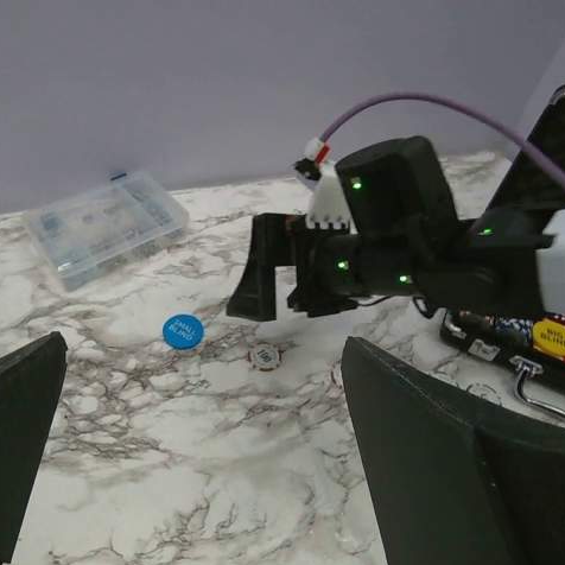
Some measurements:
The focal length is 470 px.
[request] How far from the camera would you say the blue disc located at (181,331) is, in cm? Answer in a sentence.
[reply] Its depth is about 57.3 centimetres.
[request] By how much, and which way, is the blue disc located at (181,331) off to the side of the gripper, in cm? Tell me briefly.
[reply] Best guess: 4.5 centimetres left.
